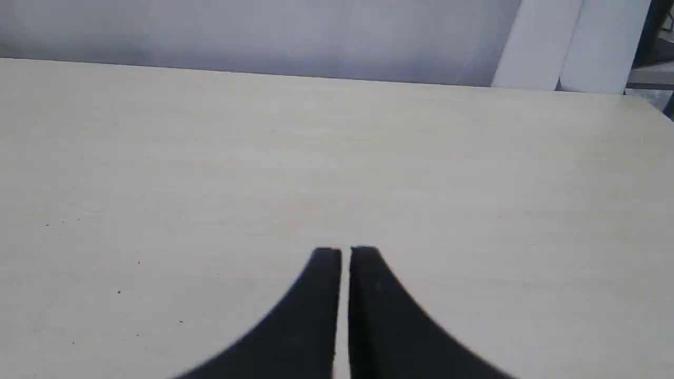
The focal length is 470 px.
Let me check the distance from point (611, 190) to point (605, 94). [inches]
11.6
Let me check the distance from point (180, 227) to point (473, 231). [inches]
9.7
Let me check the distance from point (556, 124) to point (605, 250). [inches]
9.8
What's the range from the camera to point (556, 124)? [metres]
0.610
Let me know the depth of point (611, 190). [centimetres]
48.7
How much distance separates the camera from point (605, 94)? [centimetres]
71.5
